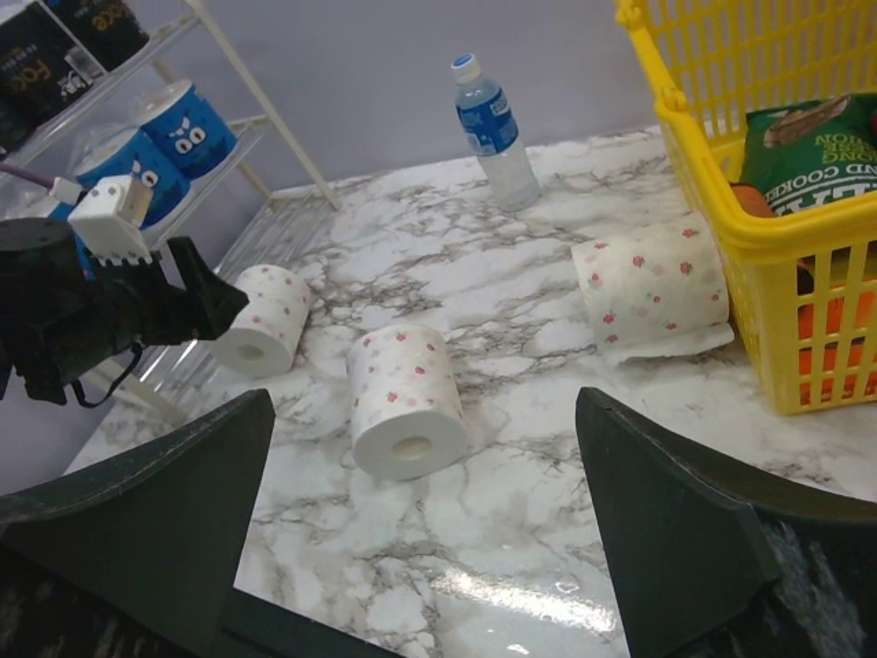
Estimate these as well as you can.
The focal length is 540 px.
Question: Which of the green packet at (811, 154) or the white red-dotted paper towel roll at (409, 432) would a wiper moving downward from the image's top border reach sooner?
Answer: The green packet.

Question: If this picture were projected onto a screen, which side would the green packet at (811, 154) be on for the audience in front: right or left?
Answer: Right.

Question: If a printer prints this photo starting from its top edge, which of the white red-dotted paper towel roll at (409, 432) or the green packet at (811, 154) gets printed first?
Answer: The green packet.

